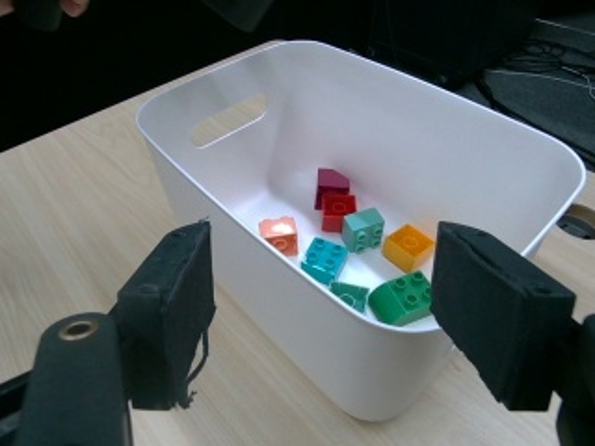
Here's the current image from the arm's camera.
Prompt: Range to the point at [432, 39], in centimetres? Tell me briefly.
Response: About 171.1 cm.

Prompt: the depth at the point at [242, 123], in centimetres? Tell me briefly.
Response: Close to 53.2 cm.

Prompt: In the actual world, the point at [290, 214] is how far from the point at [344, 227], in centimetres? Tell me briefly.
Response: approx 6.8 cm

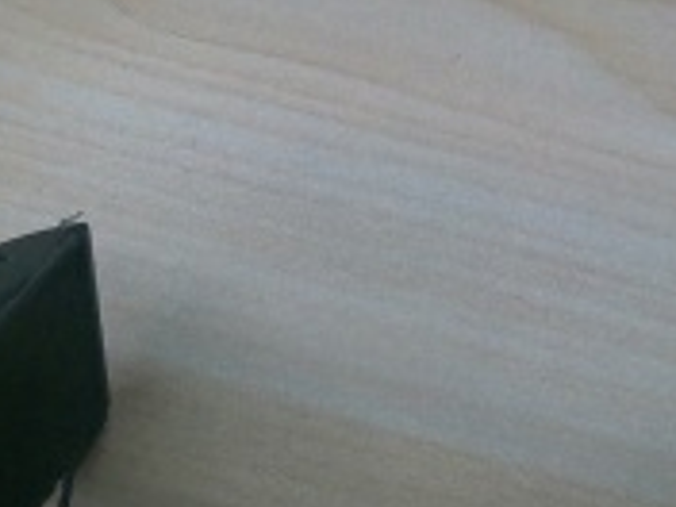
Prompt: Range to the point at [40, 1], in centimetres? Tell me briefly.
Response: About 13.0 cm.

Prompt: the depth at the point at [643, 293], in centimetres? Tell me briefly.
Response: Close to 10.3 cm.

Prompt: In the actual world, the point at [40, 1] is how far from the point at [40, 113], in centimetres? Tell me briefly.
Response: approx 2.1 cm

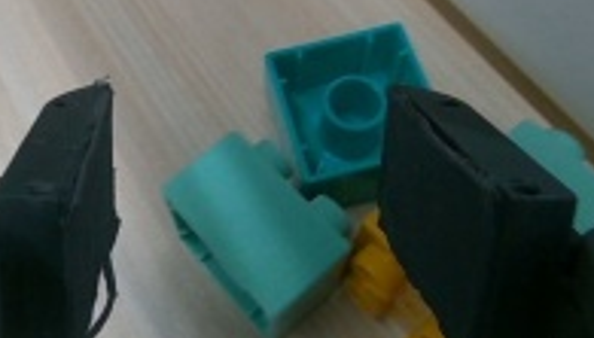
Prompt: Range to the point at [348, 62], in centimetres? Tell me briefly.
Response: About 15.0 cm.

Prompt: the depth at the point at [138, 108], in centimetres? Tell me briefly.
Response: Close to 16.4 cm.

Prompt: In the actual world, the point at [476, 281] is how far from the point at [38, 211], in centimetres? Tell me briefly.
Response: approx 4.9 cm

